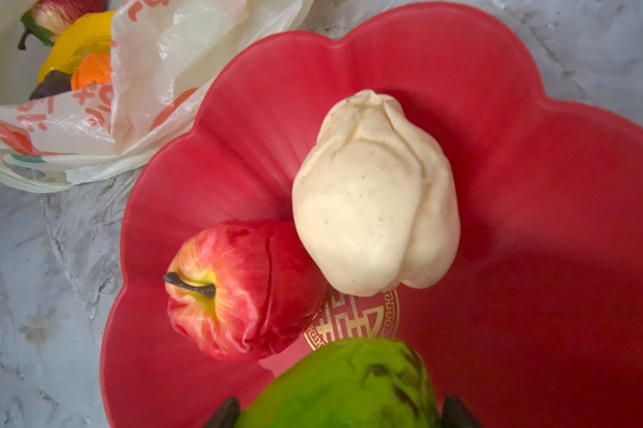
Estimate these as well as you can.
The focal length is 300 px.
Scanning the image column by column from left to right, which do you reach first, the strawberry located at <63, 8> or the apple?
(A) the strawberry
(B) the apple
(A)
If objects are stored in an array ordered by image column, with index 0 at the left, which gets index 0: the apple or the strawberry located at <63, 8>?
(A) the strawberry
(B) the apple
(A)
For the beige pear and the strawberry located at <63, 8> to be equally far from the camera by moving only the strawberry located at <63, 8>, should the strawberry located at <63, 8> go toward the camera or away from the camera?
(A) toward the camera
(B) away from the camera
(A)
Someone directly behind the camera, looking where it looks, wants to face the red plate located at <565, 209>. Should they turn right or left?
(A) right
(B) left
(A)
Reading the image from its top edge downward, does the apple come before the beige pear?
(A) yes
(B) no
(B)
